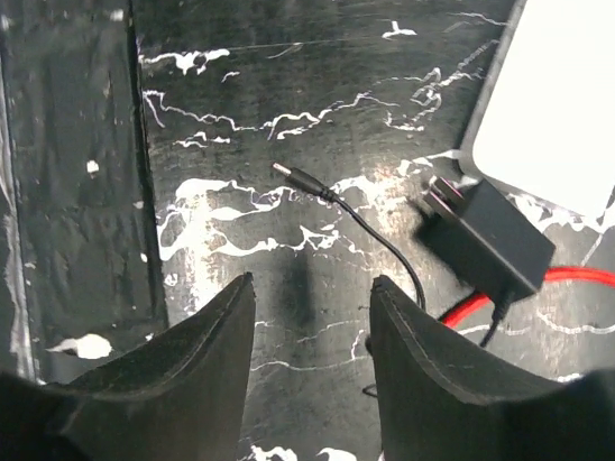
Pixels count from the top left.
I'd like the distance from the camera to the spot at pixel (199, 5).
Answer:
24.1 centimeters
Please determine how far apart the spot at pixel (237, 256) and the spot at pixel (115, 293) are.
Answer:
6.4 centimeters
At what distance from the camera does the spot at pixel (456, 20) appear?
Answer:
24.4 centimeters
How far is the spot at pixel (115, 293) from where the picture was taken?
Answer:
24.6 centimeters
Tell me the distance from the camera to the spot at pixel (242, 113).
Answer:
24.3 centimeters
